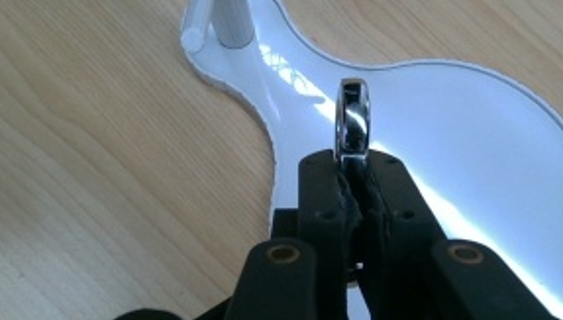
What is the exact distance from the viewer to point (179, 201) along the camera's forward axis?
23.1 cm

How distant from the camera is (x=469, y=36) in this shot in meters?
0.236

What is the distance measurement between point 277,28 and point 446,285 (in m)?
0.189

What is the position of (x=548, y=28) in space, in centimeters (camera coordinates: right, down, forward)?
(15.3, -7.6, 23.4)

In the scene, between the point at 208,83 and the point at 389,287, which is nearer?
the point at 389,287

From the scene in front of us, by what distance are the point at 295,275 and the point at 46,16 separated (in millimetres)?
249

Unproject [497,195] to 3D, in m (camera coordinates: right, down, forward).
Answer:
(0.111, 0.018, 0.210)

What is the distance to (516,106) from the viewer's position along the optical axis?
0.707ft

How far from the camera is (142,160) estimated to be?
0.772ft

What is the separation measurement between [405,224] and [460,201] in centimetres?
15.0

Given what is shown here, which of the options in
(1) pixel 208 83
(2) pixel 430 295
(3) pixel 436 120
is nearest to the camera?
(2) pixel 430 295

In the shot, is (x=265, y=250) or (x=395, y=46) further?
(x=395, y=46)

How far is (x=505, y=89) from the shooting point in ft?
0.712

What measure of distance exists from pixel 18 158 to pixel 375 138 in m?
0.193

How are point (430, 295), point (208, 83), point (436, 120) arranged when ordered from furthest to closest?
1. point (208, 83)
2. point (436, 120)
3. point (430, 295)

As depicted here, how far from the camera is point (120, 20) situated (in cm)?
24.8

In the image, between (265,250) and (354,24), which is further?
(354,24)

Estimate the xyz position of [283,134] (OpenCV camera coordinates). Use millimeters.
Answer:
(1, -13, 220)

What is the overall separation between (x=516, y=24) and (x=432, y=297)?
0.221 meters

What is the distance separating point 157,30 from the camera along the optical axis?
0.246m

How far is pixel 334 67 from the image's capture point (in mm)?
224

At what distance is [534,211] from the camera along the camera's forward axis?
0.208m

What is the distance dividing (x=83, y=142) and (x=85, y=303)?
0.085 m
